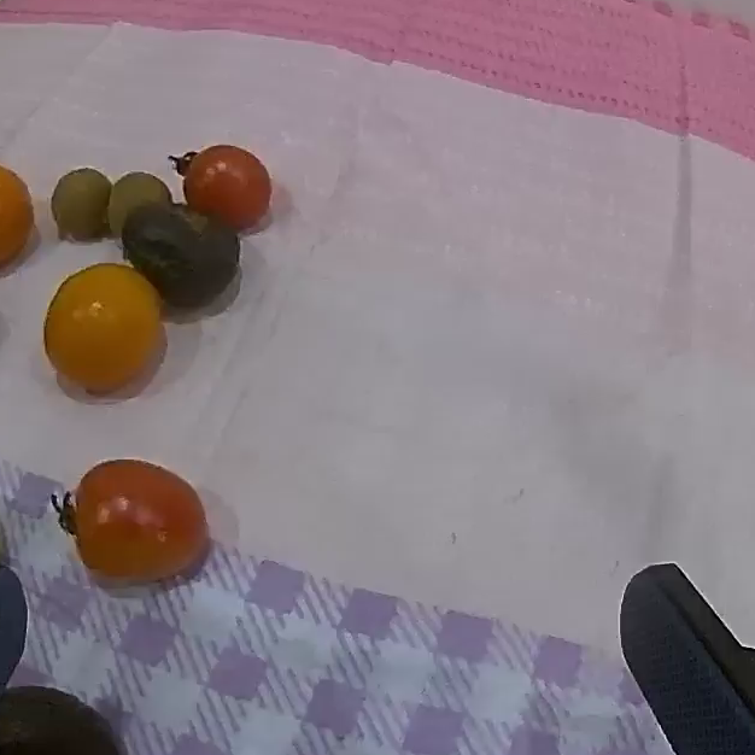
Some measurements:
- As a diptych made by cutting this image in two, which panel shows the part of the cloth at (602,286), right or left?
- Right.
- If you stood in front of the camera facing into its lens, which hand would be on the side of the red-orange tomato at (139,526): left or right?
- Right.
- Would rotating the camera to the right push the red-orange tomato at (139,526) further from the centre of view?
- Yes.
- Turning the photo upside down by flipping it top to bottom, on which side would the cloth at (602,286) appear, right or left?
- Right.
